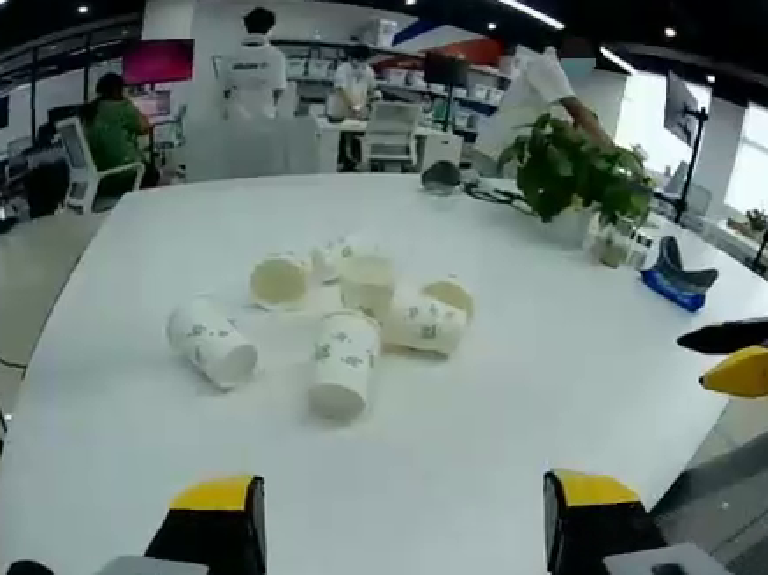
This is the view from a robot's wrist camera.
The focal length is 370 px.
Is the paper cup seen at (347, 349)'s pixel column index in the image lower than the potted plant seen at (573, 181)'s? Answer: Yes
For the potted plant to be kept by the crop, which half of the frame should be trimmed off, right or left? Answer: Left
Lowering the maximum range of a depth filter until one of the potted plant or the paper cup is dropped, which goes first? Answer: The potted plant
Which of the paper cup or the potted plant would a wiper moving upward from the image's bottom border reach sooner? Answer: The paper cup
